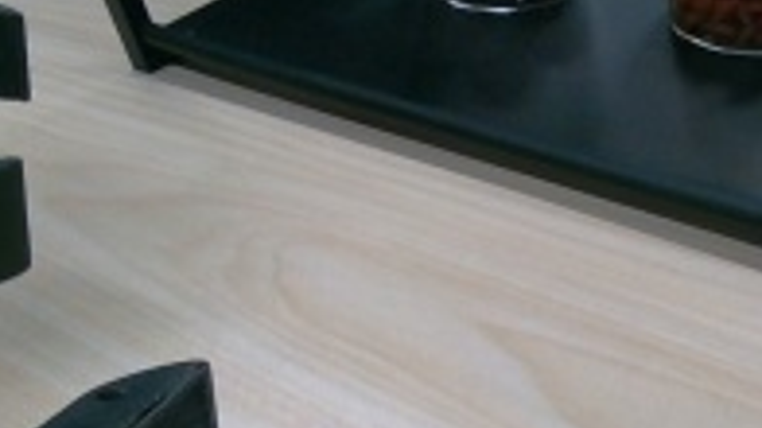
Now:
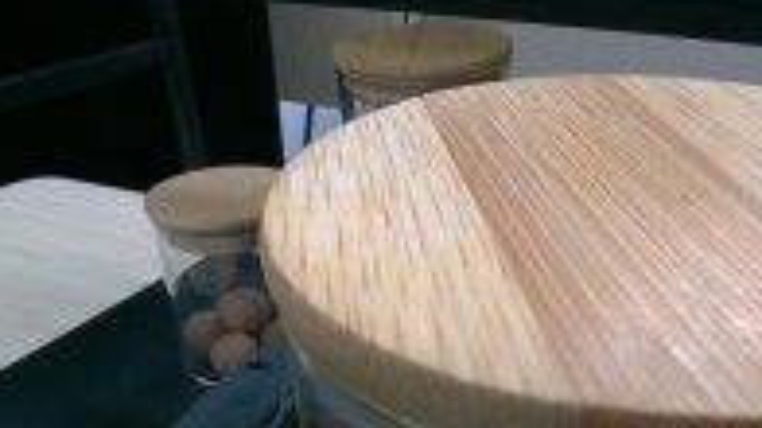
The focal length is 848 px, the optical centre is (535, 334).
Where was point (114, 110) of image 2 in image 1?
out of view
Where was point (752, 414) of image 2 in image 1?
out of view
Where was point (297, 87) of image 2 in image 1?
out of view
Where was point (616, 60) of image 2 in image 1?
out of view
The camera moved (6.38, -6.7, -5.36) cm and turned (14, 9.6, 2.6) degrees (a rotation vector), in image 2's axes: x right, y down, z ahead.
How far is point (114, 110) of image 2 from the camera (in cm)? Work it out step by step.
Match in image 1: out of view, so can't triangulate
Depth ≈ 151.0 cm
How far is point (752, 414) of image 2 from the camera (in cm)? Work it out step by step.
Match in image 1: out of view, so can't triangulate
Depth ≈ 4.3 cm
